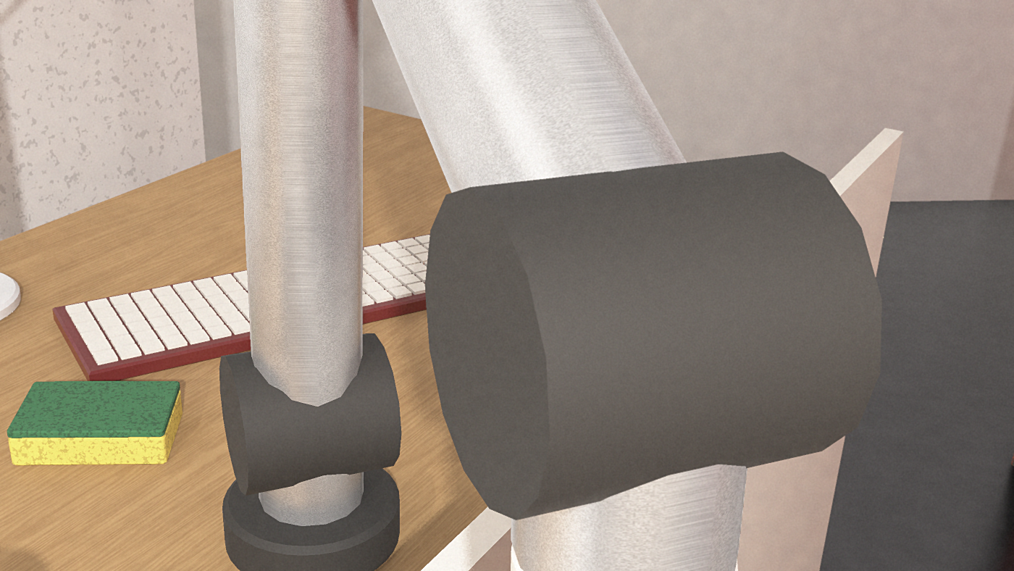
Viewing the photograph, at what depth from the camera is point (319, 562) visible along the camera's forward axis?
0.730 metres

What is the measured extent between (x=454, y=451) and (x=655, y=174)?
60.1 cm

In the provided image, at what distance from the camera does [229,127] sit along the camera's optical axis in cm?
359.0

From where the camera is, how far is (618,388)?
27.8 centimetres

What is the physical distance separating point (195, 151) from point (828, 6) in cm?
245.6

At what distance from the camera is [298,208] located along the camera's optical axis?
645 mm

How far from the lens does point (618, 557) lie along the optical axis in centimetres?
31.5

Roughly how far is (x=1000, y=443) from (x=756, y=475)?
181.7cm

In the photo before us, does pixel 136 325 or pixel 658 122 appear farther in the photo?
pixel 136 325

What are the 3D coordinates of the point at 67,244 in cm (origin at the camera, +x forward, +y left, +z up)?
(119.5, 44.1, 4.1)

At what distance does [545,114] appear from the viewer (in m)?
0.328

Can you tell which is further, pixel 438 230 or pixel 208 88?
pixel 208 88

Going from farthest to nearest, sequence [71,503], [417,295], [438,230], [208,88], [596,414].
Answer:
[208,88], [417,295], [71,503], [438,230], [596,414]

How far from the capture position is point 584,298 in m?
0.276

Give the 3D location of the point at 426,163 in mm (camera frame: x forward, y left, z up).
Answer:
(1448, 98, 149)

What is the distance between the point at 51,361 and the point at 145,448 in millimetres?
187

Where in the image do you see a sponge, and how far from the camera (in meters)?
(95, 423), 0.851 meters

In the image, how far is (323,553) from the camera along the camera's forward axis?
72.9 cm
